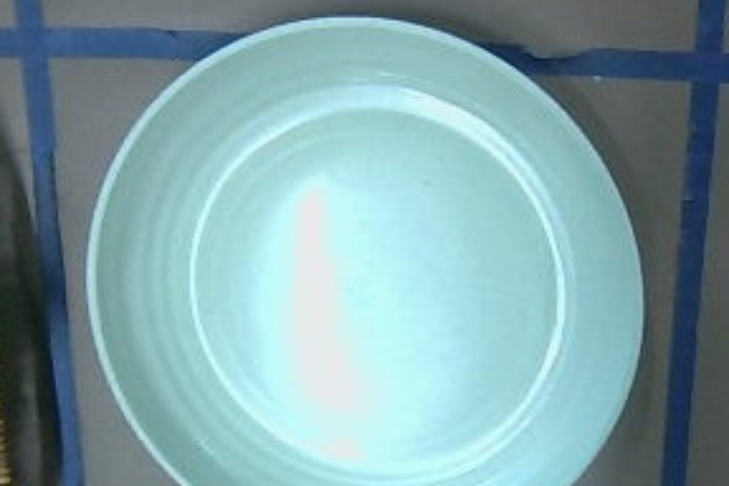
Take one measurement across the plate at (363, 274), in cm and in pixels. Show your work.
Actual size: about 19.5 cm
Opposite edges: (89, 291), (641, 291)
Apparent size = 641 - 89 = 552 px
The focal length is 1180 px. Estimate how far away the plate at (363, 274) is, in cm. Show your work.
Distance from the camera = focal length * actual size / apparent size = 1180 * 19.5 / 552 = 41.7 cm
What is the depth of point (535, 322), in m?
0.436
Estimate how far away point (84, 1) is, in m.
0.413
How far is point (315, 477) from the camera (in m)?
0.455
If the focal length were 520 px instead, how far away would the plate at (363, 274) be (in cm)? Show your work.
Distance from the camera = focal length * actual size / apparent size = 520 * 19.5 / 552 = 18.4 cm
